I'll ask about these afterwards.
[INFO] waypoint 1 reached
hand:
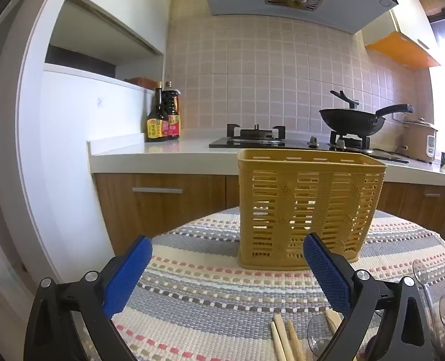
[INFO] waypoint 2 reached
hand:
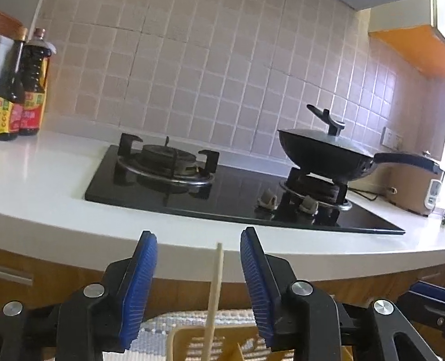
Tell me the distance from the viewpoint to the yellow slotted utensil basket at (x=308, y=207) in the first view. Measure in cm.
19.2 centimetres

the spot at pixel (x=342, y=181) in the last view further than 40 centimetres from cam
yes

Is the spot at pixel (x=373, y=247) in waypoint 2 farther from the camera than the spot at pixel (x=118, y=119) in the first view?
no

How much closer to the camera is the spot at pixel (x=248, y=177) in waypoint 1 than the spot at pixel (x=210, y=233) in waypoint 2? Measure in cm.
17.8 centimetres

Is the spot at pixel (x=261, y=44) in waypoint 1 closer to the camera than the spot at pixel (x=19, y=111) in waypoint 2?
no

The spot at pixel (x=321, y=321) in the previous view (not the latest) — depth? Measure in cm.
13.7 centimetres

